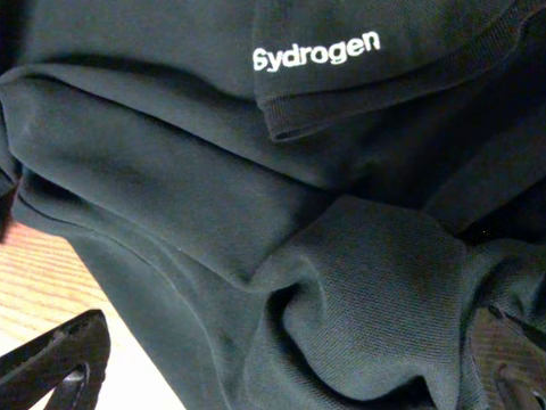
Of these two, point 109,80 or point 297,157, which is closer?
point 297,157

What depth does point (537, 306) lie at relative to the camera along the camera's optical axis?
125mm

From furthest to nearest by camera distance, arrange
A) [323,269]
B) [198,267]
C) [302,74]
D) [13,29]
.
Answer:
1. [13,29]
2. [198,267]
3. [302,74]
4. [323,269]

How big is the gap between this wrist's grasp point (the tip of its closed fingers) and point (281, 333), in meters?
0.049

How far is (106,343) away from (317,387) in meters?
0.075

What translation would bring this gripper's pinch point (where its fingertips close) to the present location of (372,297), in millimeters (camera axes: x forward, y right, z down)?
(21, 28, -5)

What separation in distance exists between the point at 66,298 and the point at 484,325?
217mm

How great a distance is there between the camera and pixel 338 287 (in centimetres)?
12.0

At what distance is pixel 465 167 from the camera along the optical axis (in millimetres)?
139

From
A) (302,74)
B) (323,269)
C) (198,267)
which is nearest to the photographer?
(323,269)

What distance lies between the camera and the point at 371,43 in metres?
0.138

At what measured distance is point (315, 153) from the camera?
15.8cm

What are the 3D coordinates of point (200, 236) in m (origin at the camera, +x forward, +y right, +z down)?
(0.166, -0.032, 0.014)

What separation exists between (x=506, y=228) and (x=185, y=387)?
17.2cm

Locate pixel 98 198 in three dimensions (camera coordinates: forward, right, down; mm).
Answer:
(181, -84, -3)

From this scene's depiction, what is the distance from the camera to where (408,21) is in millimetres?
134

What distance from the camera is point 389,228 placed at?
0.421 feet

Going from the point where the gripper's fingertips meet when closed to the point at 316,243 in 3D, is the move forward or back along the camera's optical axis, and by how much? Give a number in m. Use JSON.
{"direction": "forward", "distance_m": 0.036}

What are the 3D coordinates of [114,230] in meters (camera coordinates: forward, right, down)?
(0.192, -0.081, 0.013)

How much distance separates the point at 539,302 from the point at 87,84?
0.719 feet

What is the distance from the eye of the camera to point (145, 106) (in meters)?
0.180

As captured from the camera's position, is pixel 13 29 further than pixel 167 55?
Yes

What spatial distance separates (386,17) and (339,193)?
70mm

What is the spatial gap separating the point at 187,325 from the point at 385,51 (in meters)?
0.159

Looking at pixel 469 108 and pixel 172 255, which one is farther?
pixel 172 255

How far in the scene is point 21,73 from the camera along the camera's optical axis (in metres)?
0.199

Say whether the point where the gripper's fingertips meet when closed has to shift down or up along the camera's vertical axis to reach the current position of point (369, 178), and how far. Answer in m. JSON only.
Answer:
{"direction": "up", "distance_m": 0.046}
